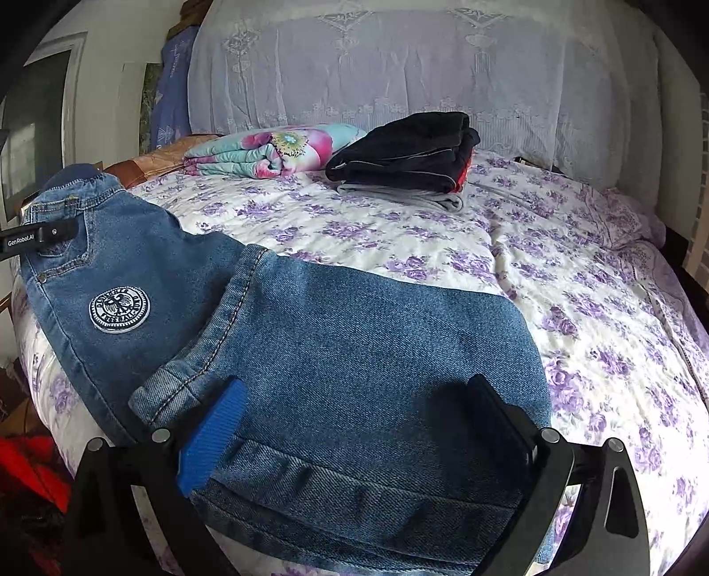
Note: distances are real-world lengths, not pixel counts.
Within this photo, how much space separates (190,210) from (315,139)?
1.254ft

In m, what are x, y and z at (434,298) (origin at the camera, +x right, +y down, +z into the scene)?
(0.039, -0.002, 0.132)

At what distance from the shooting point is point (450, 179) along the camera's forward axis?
39.0cm

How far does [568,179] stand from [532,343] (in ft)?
2.523

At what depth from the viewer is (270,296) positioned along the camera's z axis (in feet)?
0.442

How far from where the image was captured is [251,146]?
21.22 inches

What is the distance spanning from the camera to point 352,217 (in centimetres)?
38.5

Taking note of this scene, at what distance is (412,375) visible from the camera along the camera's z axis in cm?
11.0

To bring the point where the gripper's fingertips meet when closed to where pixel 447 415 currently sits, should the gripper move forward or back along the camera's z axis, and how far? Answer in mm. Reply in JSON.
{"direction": "back", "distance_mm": 32}

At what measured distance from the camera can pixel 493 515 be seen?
0.064m

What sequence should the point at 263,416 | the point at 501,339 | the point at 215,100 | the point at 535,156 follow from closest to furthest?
the point at 263,416, the point at 501,339, the point at 535,156, the point at 215,100

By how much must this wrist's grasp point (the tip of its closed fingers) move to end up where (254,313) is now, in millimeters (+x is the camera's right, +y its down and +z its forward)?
(-53, -31, 2)

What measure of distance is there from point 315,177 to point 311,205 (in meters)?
0.214

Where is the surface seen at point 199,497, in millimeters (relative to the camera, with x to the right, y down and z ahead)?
(-62, 77, 74)

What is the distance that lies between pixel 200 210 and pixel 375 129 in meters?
0.434

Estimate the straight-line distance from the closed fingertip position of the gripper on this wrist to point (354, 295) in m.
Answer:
0.040

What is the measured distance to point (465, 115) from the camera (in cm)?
38.5

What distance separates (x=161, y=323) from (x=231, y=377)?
0.305 ft

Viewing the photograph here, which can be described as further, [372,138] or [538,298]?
[372,138]

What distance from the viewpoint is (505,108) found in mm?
546

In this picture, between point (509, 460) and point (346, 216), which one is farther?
point (346, 216)

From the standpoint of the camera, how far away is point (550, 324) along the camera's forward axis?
0.210 meters

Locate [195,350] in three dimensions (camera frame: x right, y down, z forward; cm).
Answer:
(-7.9, 2.4, 11.6)

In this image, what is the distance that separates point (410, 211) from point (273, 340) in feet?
1.230

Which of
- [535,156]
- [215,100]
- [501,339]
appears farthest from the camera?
[215,100]

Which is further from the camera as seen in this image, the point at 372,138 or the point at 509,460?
the point at 372,138

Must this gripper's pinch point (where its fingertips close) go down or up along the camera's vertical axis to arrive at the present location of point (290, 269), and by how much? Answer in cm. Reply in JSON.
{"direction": "up", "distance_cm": 5.4}
